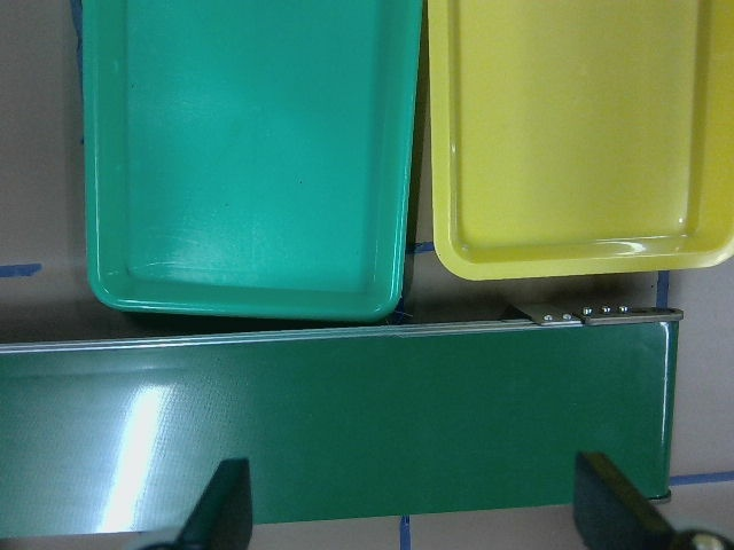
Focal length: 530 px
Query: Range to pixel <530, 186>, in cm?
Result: It's roughly 45.0 cm from the lens.
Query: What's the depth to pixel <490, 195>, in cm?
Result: Its depth is about 44.9 cm.
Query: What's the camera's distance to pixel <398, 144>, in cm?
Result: 42.0 cm, roughly.
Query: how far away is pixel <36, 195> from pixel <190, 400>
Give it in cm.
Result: 21.4 cm
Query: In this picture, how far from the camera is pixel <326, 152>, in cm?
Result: It's roughly 43.8 cm from the lens.
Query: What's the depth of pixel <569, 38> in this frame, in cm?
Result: 43.0 cm.
